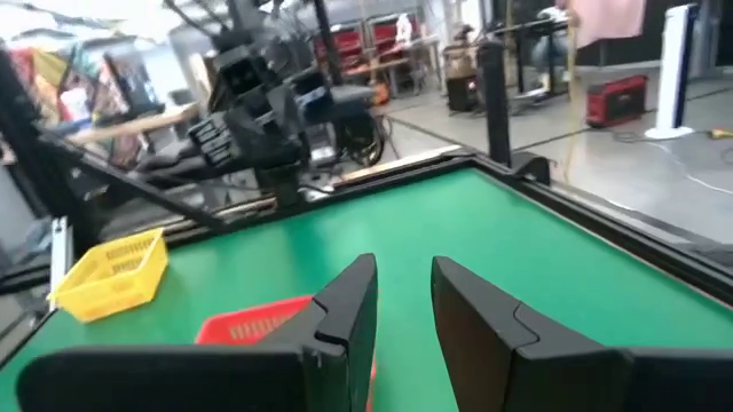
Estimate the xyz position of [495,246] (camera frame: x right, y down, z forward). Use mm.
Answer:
(155, 48, 464)

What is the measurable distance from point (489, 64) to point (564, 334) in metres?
2.407

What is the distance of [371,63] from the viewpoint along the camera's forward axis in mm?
4792

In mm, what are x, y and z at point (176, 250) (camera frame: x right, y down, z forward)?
(-352, 76, 667)

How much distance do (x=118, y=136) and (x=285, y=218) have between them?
1784 millimetres

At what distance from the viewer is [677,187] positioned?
2142 mm

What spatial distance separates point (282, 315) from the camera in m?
0.350

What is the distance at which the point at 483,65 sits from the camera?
7.316ft

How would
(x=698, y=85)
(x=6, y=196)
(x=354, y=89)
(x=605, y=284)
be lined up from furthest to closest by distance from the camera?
(x=698, y=85) → (x=6, y=196) → (x=354, y=89) → (x=605, y=284)

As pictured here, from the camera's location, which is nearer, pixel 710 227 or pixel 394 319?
pixel 394 319

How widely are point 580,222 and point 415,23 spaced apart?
16.087 feet

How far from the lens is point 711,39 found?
3534 millimetres

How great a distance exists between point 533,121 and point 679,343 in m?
3.988

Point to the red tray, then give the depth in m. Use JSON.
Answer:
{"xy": [257, 324], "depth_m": 0.352}

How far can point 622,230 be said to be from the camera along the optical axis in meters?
0.413

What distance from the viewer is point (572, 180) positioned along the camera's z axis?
8.208ft

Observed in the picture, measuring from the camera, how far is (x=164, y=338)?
426 millimetres

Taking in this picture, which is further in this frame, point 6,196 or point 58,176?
point 6,196
